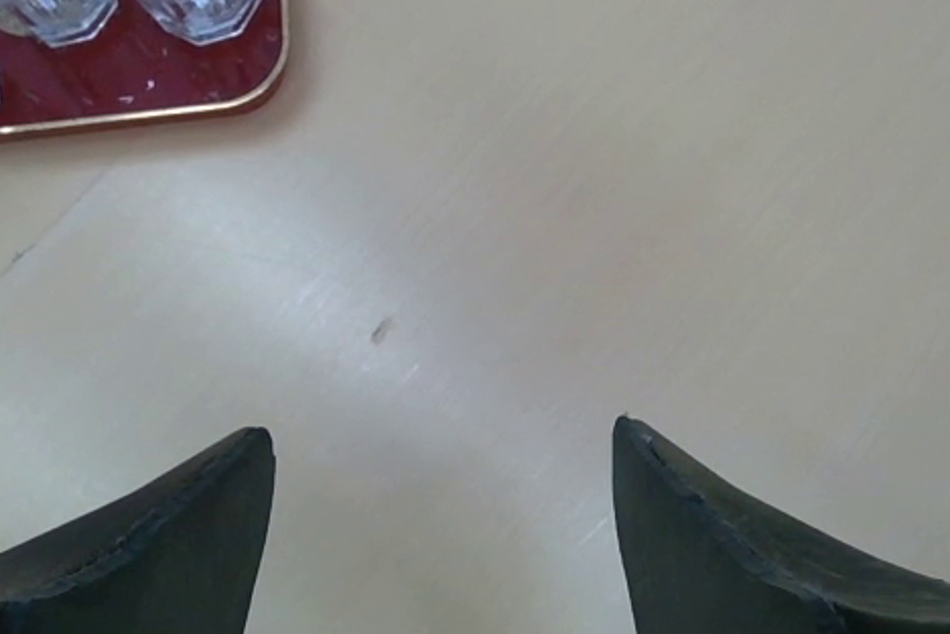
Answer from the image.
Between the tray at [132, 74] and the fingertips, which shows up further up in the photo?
In the photo, the tray at [132, 74] appears further up.

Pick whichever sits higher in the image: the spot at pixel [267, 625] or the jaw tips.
The jaw tips are higher in the image.

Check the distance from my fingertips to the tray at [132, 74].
That's about 10.8 in.

